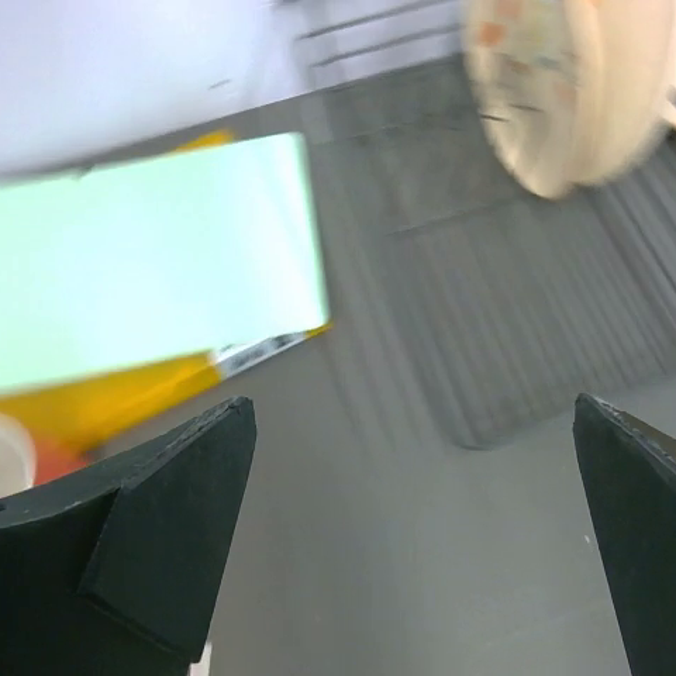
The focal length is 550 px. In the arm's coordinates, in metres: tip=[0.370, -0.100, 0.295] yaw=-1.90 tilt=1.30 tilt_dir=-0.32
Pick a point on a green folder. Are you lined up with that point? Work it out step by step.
Green folder: at (109, 268)
Where the gripper would land if it went straight down: (424, 524)
Gap right in the image ~ -0.271 m
Gap up in the image ~ 0.206 m
Image right, in the arm's axes = (cos(yaw), sin(yaw)) = (cos(-1.90), sin(-1.90)) = (-0.323, -0.946)
Image up, in the arm's axes = (-sin(yaw), cos(yaw)) = (0.946, -0.323)
Move = gap right * image right + gap up * image up = -0.271 * (-0.323, -0.946) + 0.206 * (0.946, -0.323) = (0.282, 0.190) m
New position = tip + move = (0.370, -0.100) + (0.282, 0.190) = (0.652, 0.090) m
Distance to move = sqrt(0.282**2 + 0.190**2) = 0.340 m
Lined up (within 0.02 m)? 0.340 >= 0.02, so no
